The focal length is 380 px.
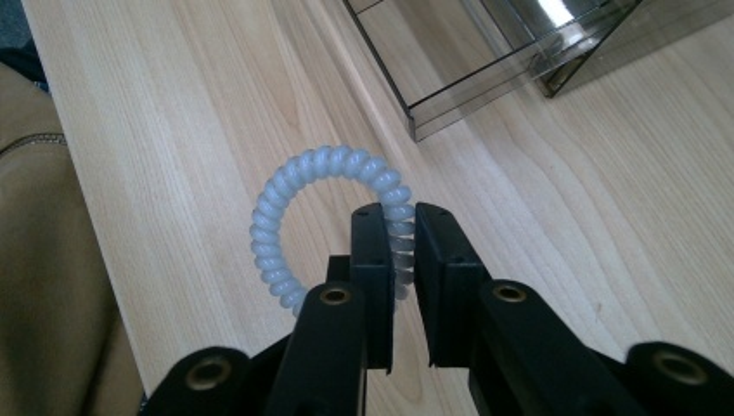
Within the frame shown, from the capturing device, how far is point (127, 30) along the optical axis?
0.743 ft

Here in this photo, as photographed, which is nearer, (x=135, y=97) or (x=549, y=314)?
(x=549, y=314)

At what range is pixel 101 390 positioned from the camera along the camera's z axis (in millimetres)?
209

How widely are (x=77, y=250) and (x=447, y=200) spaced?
208 mm

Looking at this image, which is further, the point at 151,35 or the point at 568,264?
the point at 151,35

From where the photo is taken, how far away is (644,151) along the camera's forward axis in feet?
0.683

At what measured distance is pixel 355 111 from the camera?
21.4 centimetres

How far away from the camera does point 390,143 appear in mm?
210

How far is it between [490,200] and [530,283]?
4.7cm

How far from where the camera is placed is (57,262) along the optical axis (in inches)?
8.04

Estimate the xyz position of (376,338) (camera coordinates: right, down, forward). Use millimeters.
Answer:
(2, 26, 75)

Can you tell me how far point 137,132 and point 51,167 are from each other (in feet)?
0.175

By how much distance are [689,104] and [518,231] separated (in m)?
0.128

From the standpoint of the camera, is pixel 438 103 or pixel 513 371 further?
pixel 438 103

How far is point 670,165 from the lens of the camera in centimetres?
20.6

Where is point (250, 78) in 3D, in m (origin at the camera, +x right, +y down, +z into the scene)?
(-0.068, -0.075, 0.219)

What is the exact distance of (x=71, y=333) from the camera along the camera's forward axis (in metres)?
0.203
